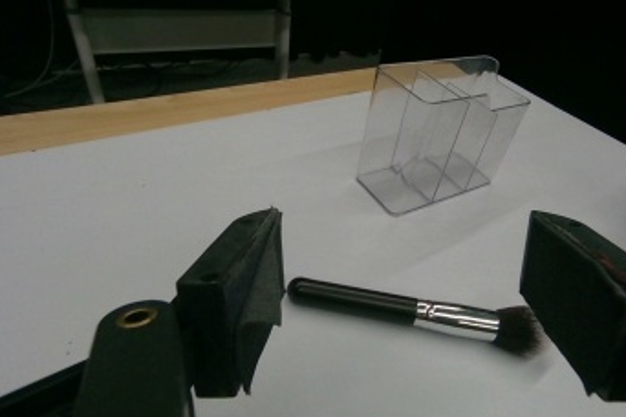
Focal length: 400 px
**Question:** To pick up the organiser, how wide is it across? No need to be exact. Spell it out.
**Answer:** five inches

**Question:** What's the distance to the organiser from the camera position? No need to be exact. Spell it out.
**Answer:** eleven inches

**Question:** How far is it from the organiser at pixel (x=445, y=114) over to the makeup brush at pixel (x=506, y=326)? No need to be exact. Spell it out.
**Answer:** six inches

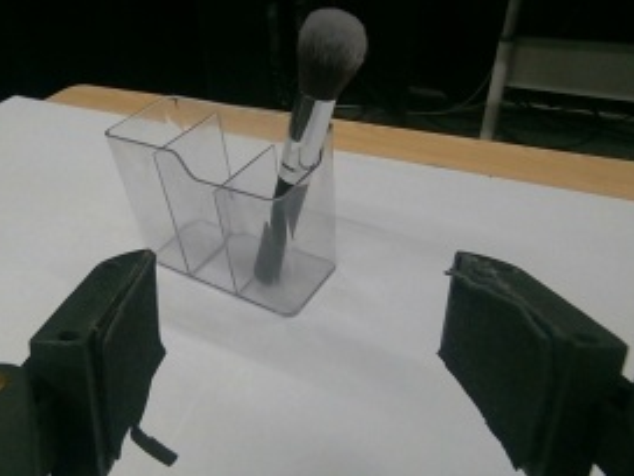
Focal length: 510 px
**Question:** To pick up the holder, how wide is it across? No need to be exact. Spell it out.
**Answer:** five inches

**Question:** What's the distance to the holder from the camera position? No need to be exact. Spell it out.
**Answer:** eleven inches

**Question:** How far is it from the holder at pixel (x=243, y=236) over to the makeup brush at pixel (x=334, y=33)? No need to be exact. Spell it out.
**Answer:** four inches

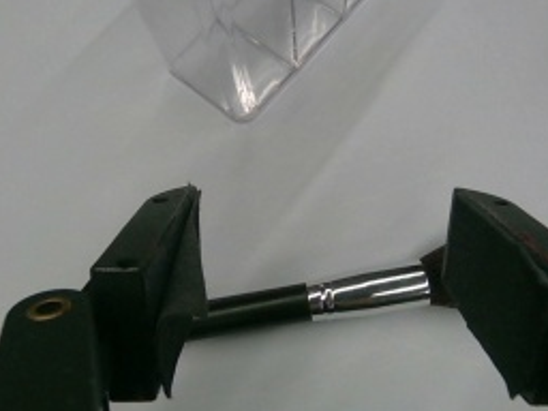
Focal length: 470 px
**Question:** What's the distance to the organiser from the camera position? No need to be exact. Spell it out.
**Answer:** seven inches

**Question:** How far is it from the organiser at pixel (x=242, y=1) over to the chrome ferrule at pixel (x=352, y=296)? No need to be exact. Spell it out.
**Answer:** five inches

